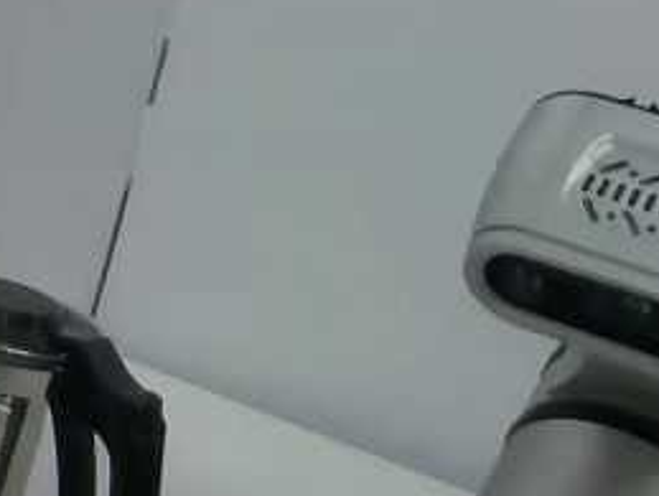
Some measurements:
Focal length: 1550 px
The segment joining the surface at (x=354, y=400) and the surface at (x=19, y=62) has a length of 30.4 cm.
The segment joining the surface at (x=87, y=334) and the surface at (x=316, y=69) has a length of 42.3 cm.
The segment joining the surface at (x=36, y=324) and the surface at (x=410, y=82) has a length of 43.4 cm.
The depth of the surface at (x=19, y=62) is 82.5 cm.
